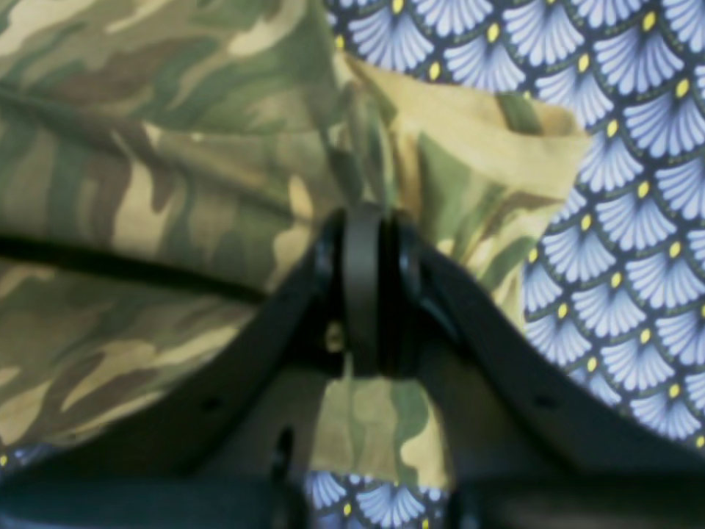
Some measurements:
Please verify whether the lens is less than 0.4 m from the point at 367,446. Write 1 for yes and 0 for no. 1
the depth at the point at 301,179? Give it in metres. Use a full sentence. The point at 301,179 sits 0.148 m from the camera.
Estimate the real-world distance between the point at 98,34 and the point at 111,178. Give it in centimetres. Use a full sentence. The straight-line distance between the point at 98,34 and the point at 111,178 is 5.1 cm.
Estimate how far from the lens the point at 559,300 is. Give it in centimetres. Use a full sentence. The point at 559,300 sits 16.9 cm from the camera.
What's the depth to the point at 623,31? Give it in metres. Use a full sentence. Measured from the camera, the point at 623,31 is 0.148 m away.
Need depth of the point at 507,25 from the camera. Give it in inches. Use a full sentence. Looking through the camera, the point at 507,25 is about 5.9 in away.
